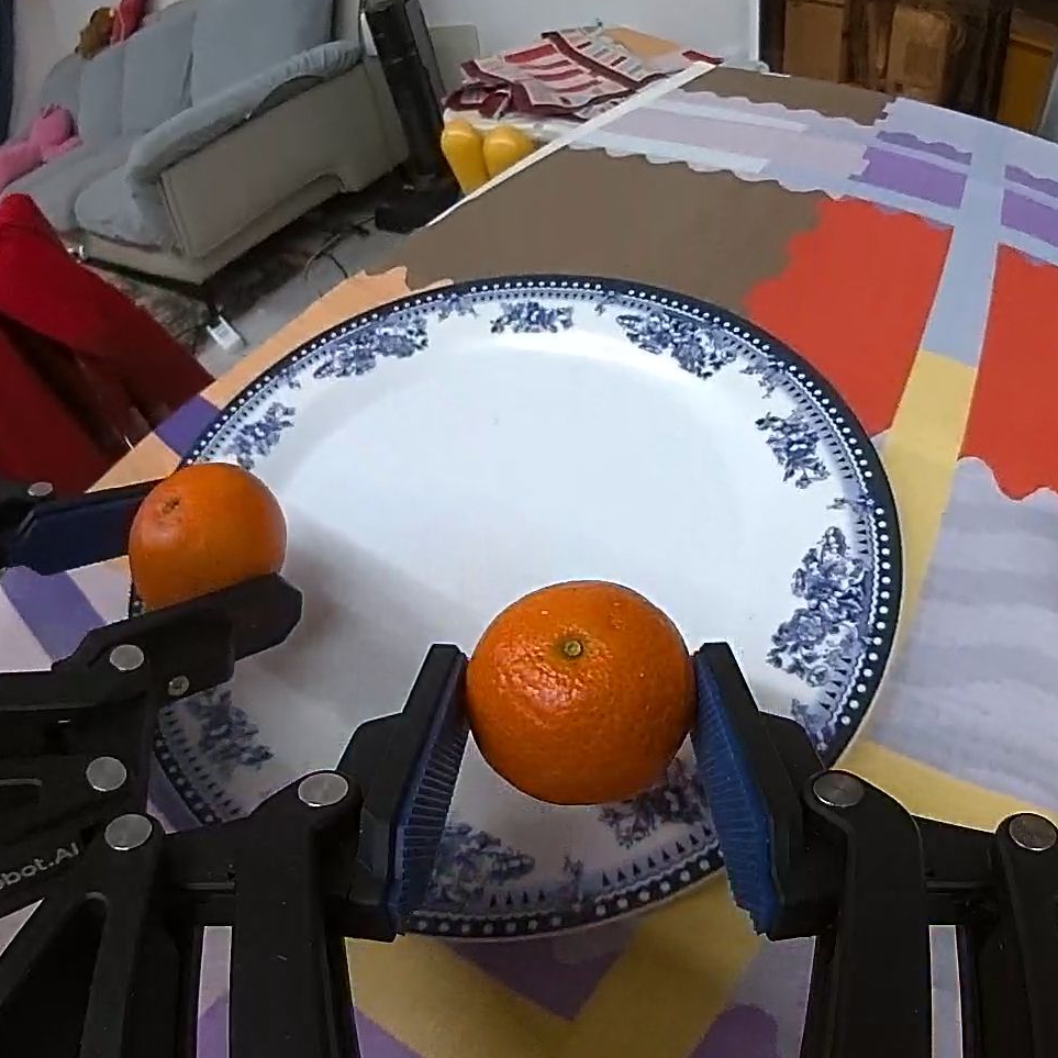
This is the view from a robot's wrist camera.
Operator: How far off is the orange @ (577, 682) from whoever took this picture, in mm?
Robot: Roughly 97 mm.
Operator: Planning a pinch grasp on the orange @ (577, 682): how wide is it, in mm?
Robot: Approximately 36 mm.
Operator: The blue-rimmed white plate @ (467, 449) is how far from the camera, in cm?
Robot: About 20.5 cm.
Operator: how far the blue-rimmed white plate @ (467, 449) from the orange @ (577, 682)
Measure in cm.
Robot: roughly 12.0 cm
